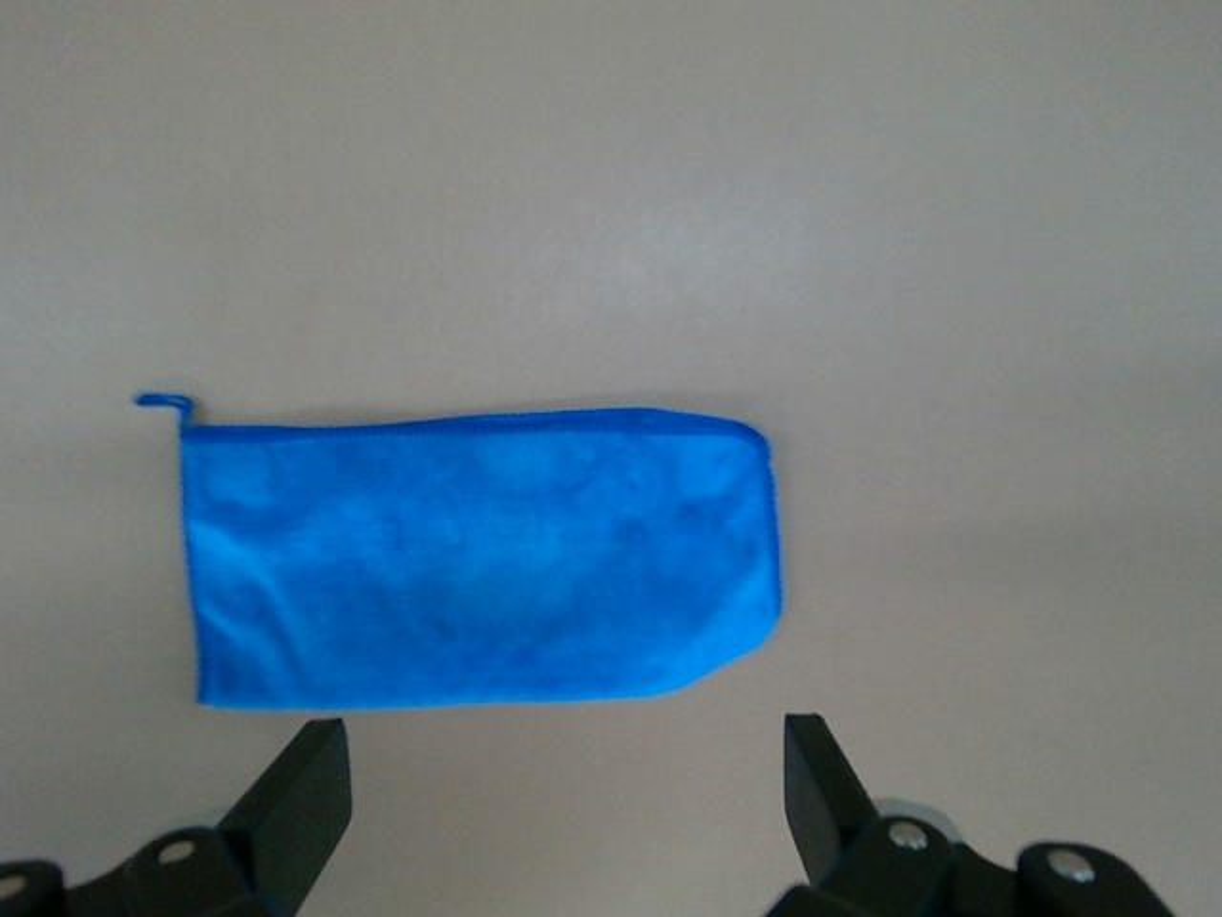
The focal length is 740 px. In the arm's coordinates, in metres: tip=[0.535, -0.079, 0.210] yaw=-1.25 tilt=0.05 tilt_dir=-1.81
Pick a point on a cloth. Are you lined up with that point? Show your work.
Cloth: at (562, 554)
Where the gripper would land: (572, 522)
Gap right in the image ≈ -0.005 m
Gap up in the image ≈ -0.016 m
Image right, in the arm's axes = (cos(yaw), sin(yaw)) = (cos(-1.25), sin(-1.25)) = (0.315, -0.949)
Image up, in the arm's axes = (-sin(yaw), cos(yaw)) = (0.949, 0.315)
Move = gap right · image right + gap up · image up = -0.005 · (0.315, -0.949) + (-0.016) · (0.949, 0.315) = (-0.017, 0.000) m
New position = tip + move = (0.535, -0.079) + (-0.017, 0.000) = (0.518, -0.079) m
Length of the move = √((-0.017)² + 0.000²) = 0.017 m
Lined up (within 0.02 m)? 0.017 < 0.02, so yes
